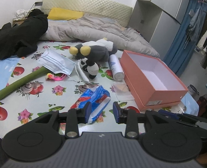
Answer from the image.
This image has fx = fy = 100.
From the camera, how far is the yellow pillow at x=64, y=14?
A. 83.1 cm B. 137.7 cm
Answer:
B
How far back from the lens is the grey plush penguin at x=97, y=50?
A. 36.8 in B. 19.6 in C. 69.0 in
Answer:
B
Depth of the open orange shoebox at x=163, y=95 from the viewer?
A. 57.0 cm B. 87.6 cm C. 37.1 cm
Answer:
C
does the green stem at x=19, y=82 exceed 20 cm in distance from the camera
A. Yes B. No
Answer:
A
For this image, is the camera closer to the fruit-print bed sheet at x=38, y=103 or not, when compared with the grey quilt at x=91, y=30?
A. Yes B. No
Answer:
A
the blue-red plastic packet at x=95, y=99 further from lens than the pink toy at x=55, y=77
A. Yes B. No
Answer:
B
